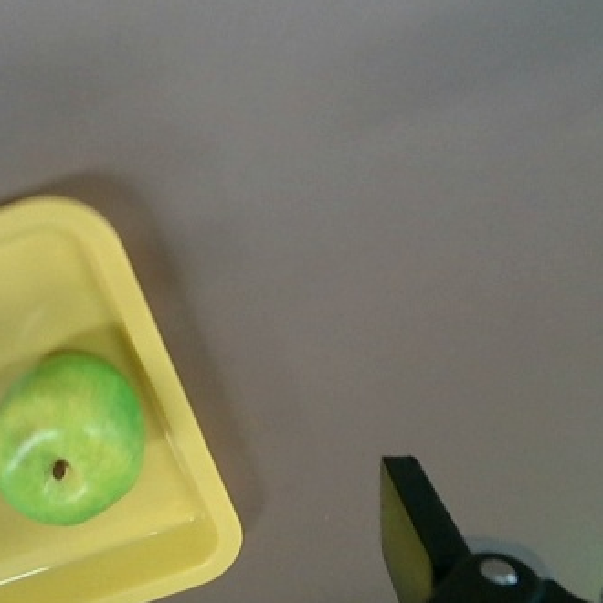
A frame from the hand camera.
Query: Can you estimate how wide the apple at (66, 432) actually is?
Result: 7.8 centimeters
